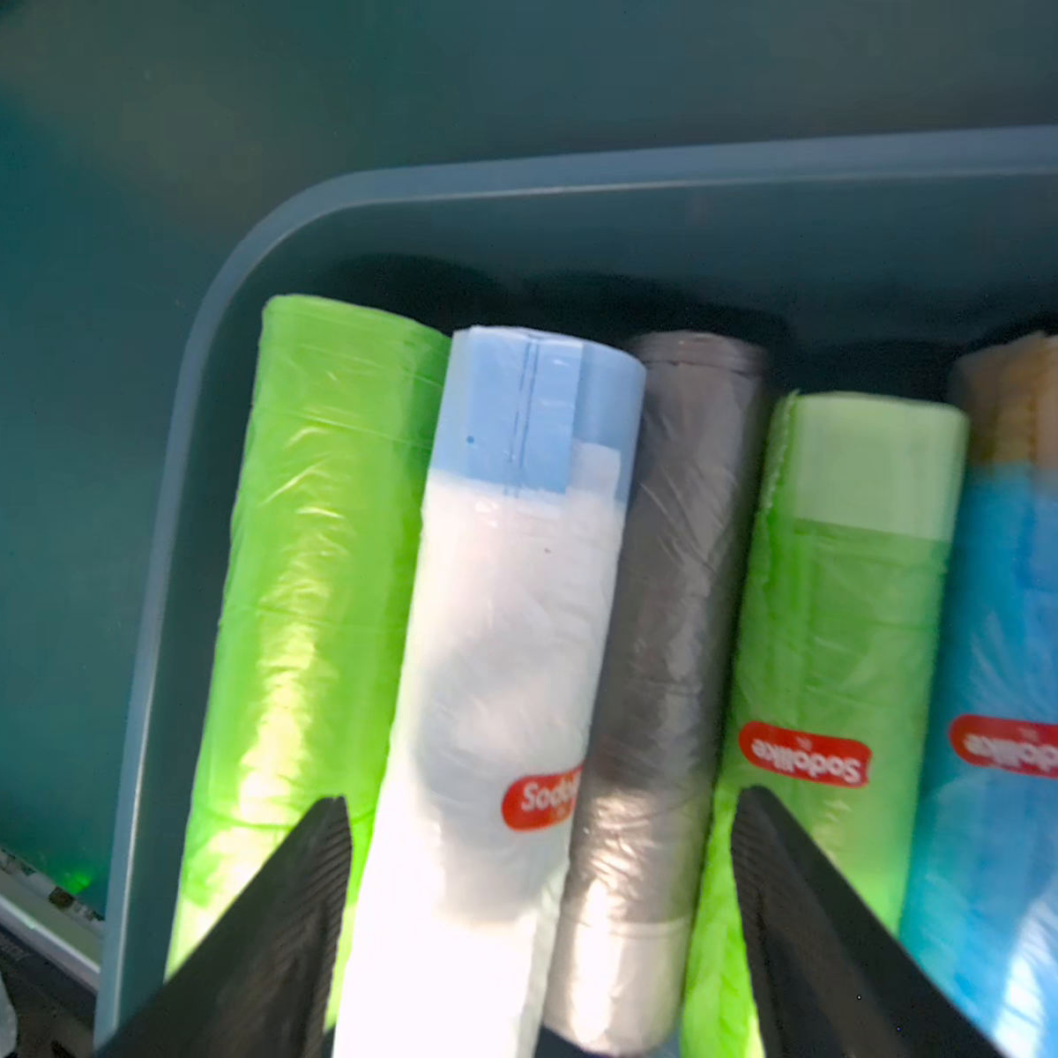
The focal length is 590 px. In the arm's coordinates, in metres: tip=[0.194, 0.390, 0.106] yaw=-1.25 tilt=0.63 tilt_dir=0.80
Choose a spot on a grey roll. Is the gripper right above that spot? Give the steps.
Grey roll: at (667, 641)
Spot straight below the gripper: (575, 798)
Offset right in the picture ≈ 0.016 m
Offset up in the picture ≈ 0.026 m
Picture right, in the arm's axes = (cos(yaw), sin(yaw)) = (cos(-1.25), sin(-1.25)) = (0.315, -0.949)
Picture up, in the arm's axes = (-sin(yaw), cos(yaw)) = (0.949, 0.315)
Move = offset right × picture right + offset up × picture up = 0.016 × (0.315, -0.949) + 0.026 × (0.949, 0.315) = (0.030, -0.007) m
Goal = tip + move = (0.194, 0.390) + (0.030, -0.007) = (0.224, 0.383) m
Length of the move = √(0.030² + (-0.007)²) = 0.031 m
Lined up (within 0.02 m)? 0.031 ≥ 0.02, so no
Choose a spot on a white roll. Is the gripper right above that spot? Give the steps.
White roll: at (495, 659)
Spot straight below the gripper: (575, 798)
Offset right in the picture ≈ -0.012 m
Offset up in the picture ≈ 0.026 m
Picture right, in the arm's axes = (cos(yaw), sin(yaw)) = (cos(-1.25), sin(-1.25)) = (0.315, -0.949)
Picture up, in the arm's axes = (-sin(yaw), cos(yaw)) = (0.949, 0.315)
Move = offset right × picture right + offset up × picture up = -0.012 × (0.315, -0.949) + 0.026 × (0.949, 0.315) = (0.021, 0.020) m
Goal = tip + move = (0.194, 0.390) + (0.021, 0.020) = (0.215, 0.410) m
Length of the move = √(0.021² + 0.020²) = 0.029 m
Lined up (within 0.02 m)? 0.029 ≥ 0.02, so no
